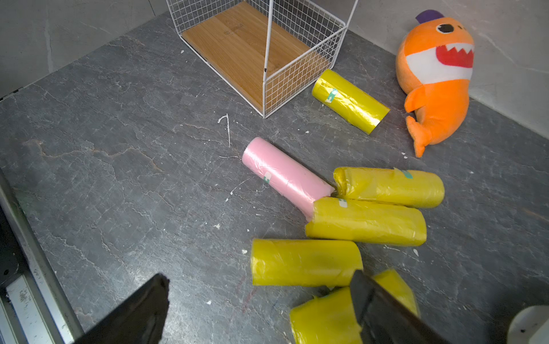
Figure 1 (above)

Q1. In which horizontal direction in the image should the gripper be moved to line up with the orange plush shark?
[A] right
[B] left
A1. [A] right

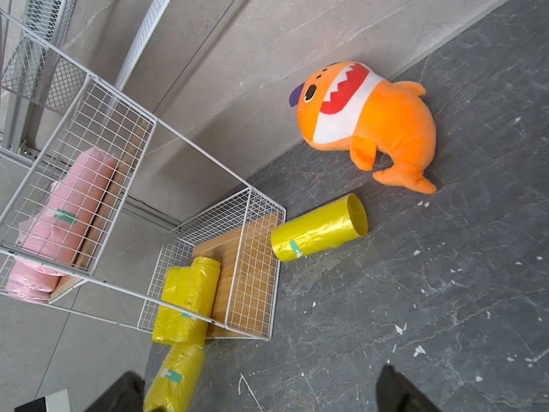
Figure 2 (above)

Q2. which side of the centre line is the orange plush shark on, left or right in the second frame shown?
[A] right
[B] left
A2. [A] right

